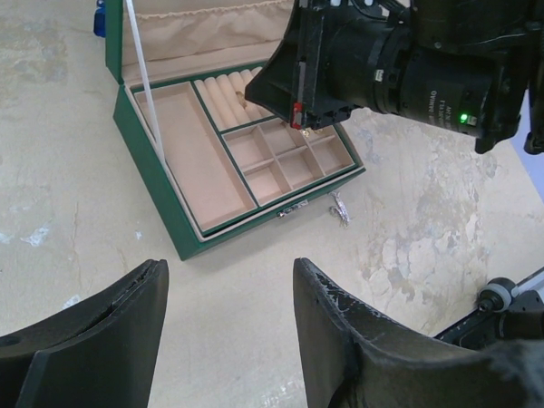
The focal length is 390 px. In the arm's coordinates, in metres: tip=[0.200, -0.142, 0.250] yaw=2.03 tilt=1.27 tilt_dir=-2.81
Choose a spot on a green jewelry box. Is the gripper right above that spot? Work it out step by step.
Green jewelry box: pixel (242, 170)
Going straight down, the gripper lands at: (137, 326)
Gap right in the image ≈ 0.078 m
Gap up in the image ≈ 0.148 m
Image right, in the arm's axes = (cos(yaw), sin(yaw)) = (cos(2.03), sin(2.03)) = (-0.443, 0.896)
Image up, in the arm's axes = (-sin(yaw), cos(yaw)) = (-0.896, -0.443)
Move = gap right · image right + gap up · image up = 0.078 · (-0.443, 0.896) + 0.148 · (-0.896, -0.443) = (-0.167, 0.004) m
Goal = tip + move = (0.200, -0.142) + (-0.167, 0.004) = (0.033, -0.138) m
Length of the move = √((-0.167)² + 0.004²) = 0.167 m
Lined up (within 0.02 m)? 0.167 ≥ 0.02, so no
